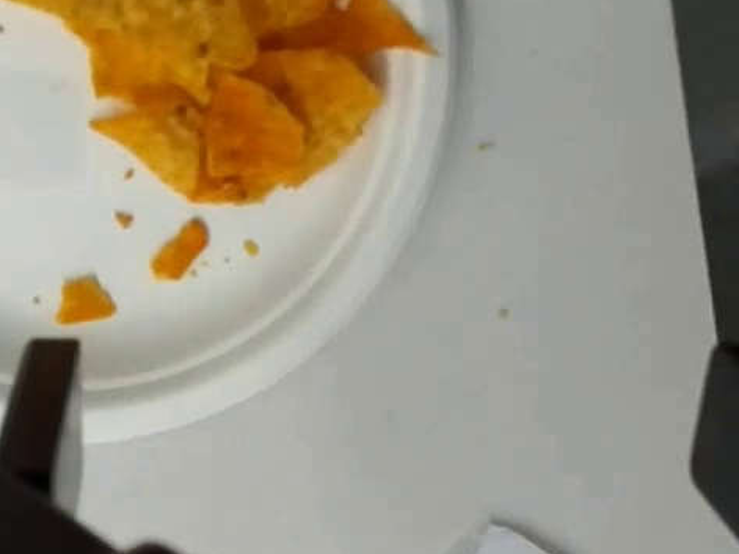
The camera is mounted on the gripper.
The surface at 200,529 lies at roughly 28.7 cm from the camera.
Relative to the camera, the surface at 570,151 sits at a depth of 28.6 cm.
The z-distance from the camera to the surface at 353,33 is 24.4 cm.
